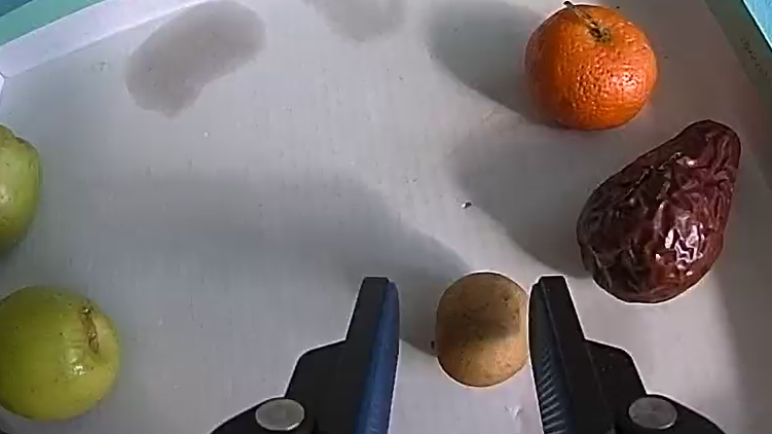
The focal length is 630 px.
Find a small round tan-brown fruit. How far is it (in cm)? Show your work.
Position in the image: (486, 306)
Opposite edges: (480, 272), (482, 386)
Apparent size = sqrt((482 - 480)**2 + (386 - 272)**2) = 114 px
Real size ~ 2.7 cm
Depth = focal length * real size / apparent size = 630 * 2.7 / 114 = 14.9 cm
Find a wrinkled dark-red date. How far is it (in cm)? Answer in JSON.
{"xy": [652, 227], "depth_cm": 13.5}
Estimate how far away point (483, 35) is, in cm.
20.8
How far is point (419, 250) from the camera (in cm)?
17.2
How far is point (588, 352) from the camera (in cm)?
9.3
